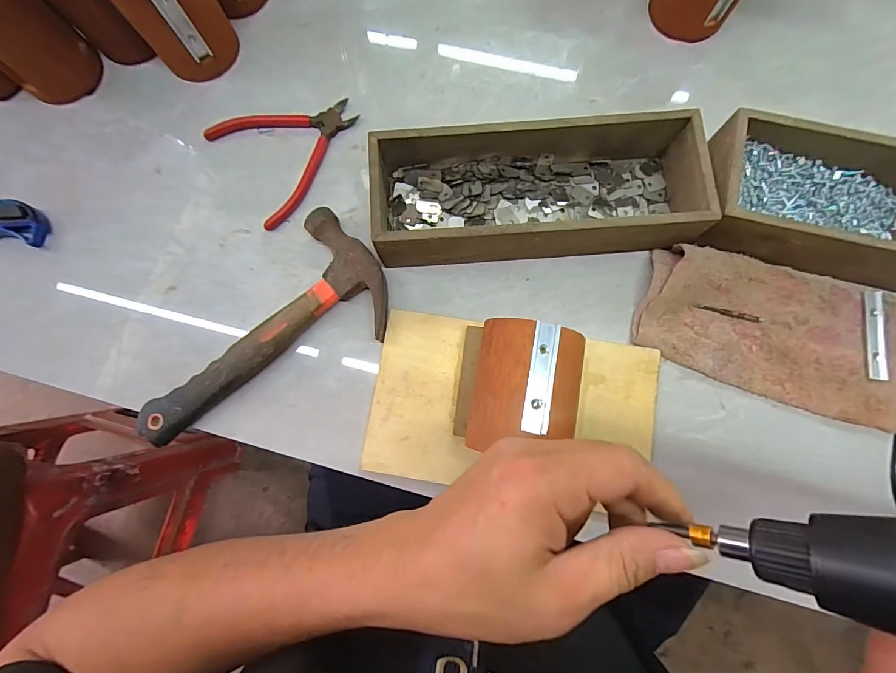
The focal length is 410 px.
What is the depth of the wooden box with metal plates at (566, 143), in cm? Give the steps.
Edges: (369, 201), (714, 176)
Real size across the view ≈ 30.9 cm
Size in the image = √((714 - 369)² + (201 - 176)²) = 346 px
Depth = focal length × real size / size in the image = 410 × 30.9 / 346 = 36.6 cm
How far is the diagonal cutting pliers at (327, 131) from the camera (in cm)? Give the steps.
Edges: (203, 135), (358, 116)
Real size across the view ≈ 15.3 cm
Size in the image = √((358 - 203)² + (135 - 116)²) = 156 px
Depth = focal length × real size / size in the image = 410 × 15.3 / 156 = 40.2 cm
